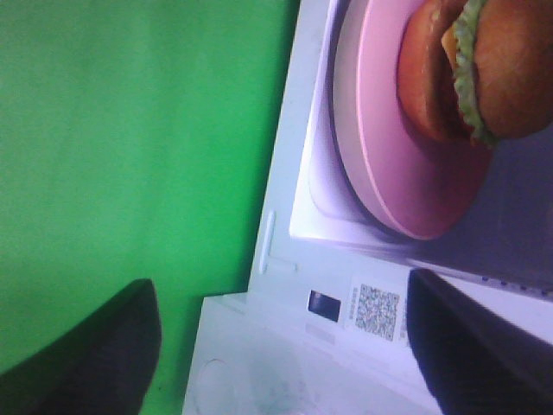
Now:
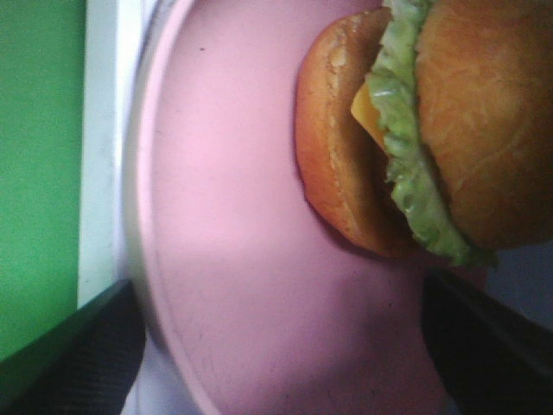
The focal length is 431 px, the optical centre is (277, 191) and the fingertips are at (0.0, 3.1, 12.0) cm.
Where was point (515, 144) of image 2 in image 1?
[518, 67]
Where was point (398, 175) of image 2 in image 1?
[458, 76]
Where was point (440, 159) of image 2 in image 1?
[480, 70]
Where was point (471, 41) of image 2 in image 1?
[507, 14]
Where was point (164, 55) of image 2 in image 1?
out of view
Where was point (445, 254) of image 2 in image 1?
[471, 124]
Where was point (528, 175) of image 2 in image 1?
[520, 83]
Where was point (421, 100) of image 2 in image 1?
[477, 40]
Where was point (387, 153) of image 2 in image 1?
[454, 65]
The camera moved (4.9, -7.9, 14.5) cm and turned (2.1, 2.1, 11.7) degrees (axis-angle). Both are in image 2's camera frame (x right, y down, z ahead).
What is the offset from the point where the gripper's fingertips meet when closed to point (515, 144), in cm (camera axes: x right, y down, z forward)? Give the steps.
Same point in image 1: (518, 67)
Lens distortion: small
Corrected for the turn = (518, 67) rotated by (-2.1, -2.1, -11.7) degrees = (468, 43)
Disparity in y = 43 - 144 = -101 px
Pixels from centre = 43 - 191 = -148 px
Depth = (focal length × move down - pixels from centre × move ahead) / disparity = (431 × (-7.9) - (-148) × 14.5) / (-101) = (-3404.9 - (-2146)) / (-101) = -1258.9 / (-101) = 12.5 cm
Right of the camera = (x - centre x) × depth / focal length = (515 - 277) × 12.5 / 431 = 6.9 cm
Down from the camera = (y - centre y) × depth / focal length = (144 - 191) × 12.5 / 431 = -1.4 cm
Offset = (right, down, depth) - fingertips = (6.9, -1.4, 12.5) - (0.0, 3.1, 12.0) = (6.9, -4.5, 0.5) cm
Is that point where the fingertips would close? no
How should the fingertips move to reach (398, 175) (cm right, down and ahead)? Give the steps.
Same point in image 1: (458, 76)
Lens distortion: small
Corrected for the turn = (458, 76) rotated by (-2.1, -2.1, -11.7) degrees = (413, 62)
Disparity in y = 62 - 175 = -113 px
Pixels from centre = 62 - 191 = -129 px
Depth = (focal length × move down - pixels from centre × move ahead) / disparity = (431 × (-7.9) - (-129) × 14.5) / (-113) = (-3404.9 - (-1870.5)) / (-113) = -1534.4 / (-113) = 13.6 cm
Right of the camera = (x - centre x) × depth / focal length = (398 - 277) × 13.6 / 431 = 3.8 cm
Down from the camera = (y - centre y) × depth / focal length = (175 - 191) × 13.6 / 431 = -0.5 cm
Offset = (right, down, depth) - fingertips = (3.8, -0.5, 13.6) - (0.0, 3.1, 12.0) = (3.8, -3.6, 1.6) cm
Is that point where the fingertips would close? no
